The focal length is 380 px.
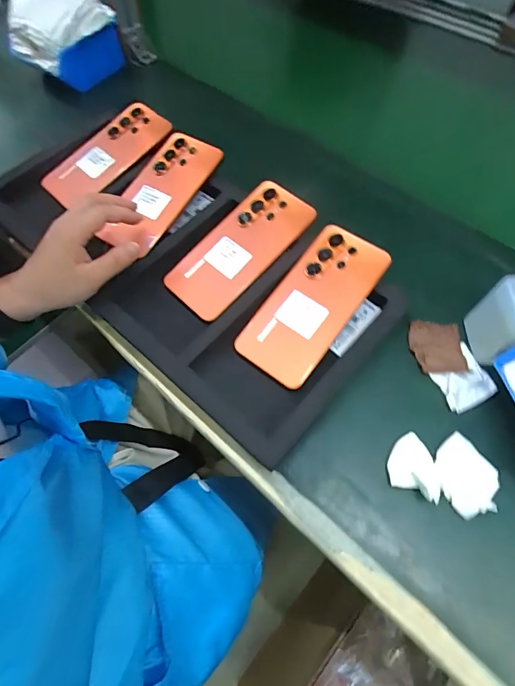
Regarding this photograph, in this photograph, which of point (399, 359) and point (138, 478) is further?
point (138, 478)

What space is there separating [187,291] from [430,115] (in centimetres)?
92.9

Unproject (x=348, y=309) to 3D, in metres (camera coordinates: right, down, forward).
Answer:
(0.089, -0.032, 0.371)

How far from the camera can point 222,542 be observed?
45.2 centimetres

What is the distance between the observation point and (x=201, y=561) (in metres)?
0.42

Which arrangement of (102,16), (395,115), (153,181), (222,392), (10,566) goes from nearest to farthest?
(10,566) < (222,392) < (153,181) < (102,16) < (395,115)

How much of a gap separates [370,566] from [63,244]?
388 millimetres

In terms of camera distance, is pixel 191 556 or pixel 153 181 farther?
pixel 153 181

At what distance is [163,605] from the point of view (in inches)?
14.42

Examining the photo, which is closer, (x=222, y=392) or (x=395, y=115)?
(x=222, y=392)

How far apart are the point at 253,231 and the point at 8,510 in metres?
0.33

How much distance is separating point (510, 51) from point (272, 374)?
81.4cm

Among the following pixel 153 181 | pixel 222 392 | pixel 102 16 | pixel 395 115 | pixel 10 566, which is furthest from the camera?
pixel 395 115

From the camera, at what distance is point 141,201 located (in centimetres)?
45.7

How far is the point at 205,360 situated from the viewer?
1.175 feet

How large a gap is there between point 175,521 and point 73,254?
0.30m

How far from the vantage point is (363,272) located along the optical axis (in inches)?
14.99

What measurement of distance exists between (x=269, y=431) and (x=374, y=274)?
0.19 m

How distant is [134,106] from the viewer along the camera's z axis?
0.52 metres

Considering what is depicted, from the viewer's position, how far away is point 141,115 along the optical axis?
1.682ft

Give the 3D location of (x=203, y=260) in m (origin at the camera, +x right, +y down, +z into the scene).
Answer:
(-0.058, -0.090, 0.415)

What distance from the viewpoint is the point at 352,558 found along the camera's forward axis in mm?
302

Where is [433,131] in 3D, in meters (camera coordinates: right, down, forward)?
(0.470, -0.562, 1.012)
